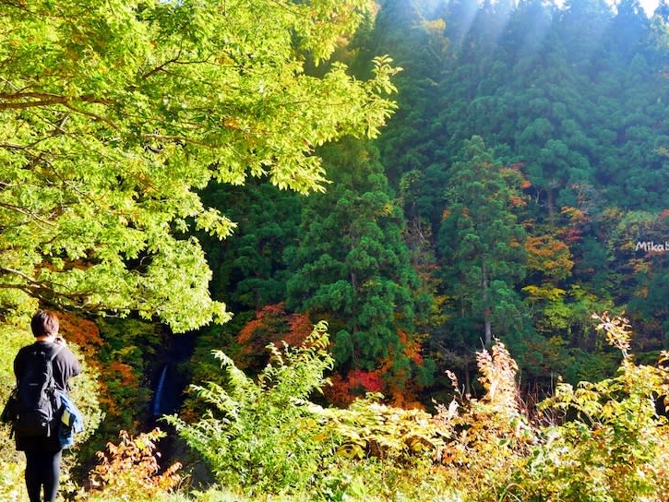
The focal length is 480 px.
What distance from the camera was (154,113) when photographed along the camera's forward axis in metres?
2.67

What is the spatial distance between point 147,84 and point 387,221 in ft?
46.1

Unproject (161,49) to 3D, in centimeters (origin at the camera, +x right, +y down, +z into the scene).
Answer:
(-97, -114, 268)

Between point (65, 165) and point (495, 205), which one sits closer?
point (65, 165)

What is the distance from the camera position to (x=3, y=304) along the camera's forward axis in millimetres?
5615

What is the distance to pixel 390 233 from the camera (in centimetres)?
1588

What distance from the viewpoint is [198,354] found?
54.1ft

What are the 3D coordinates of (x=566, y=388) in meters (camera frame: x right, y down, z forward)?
(1.57, 0.94, 3.38)

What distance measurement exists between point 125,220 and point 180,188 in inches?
28.4

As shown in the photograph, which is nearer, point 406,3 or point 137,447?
point 137,447

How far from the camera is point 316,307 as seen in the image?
15046 millimetres

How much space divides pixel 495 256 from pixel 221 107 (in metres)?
15.3

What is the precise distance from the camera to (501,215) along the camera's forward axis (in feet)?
56.8

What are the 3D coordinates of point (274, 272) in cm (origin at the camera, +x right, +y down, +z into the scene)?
(-235, 85, 1878)

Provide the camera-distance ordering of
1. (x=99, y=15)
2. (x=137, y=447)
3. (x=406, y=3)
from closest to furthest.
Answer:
1. (x=99, y=15)
2. (x=137, y=447)
3. (x=406, y=3)

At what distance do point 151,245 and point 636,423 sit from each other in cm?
432

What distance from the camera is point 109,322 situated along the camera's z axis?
1628 centimetres

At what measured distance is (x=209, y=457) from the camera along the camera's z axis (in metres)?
4.21

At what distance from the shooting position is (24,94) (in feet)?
8.24

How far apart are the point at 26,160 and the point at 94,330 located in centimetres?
1128

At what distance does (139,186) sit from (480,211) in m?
15.0

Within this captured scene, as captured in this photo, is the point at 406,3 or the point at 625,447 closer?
the point at 625,447

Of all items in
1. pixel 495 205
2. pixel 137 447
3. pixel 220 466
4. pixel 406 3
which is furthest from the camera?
pixel 406 3
